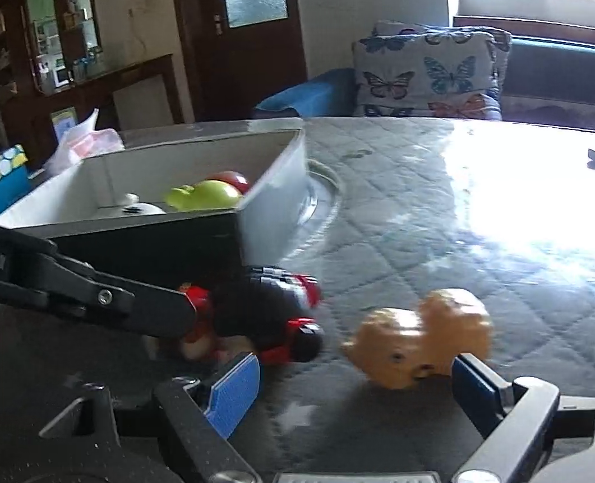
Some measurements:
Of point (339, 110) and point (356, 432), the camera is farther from point (339, 110).
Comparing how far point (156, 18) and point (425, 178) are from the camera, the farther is point (156, 18).
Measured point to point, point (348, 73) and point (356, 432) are one hundred eighty-four centimetres apart.
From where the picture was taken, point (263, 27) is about two hundred thirty-four centimetres away.
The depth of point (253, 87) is two hundred fifty-six centimetres.
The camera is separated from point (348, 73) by one hundred eighty centimetres.
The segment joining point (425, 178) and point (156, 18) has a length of two hundred seventy centimetres.
